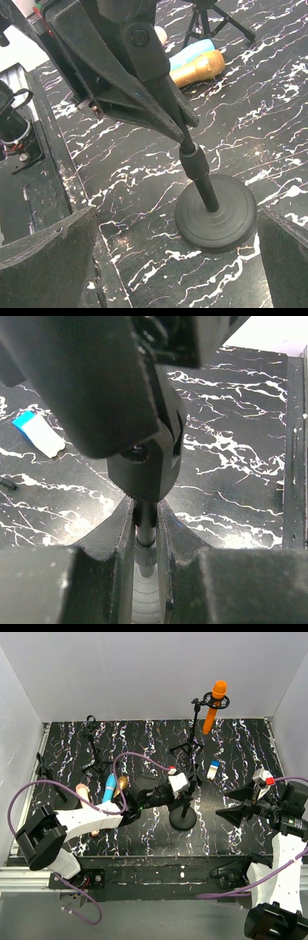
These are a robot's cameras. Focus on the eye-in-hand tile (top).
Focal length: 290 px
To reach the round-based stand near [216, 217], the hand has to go right.
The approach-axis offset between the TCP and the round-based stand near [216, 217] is 12.1cm.
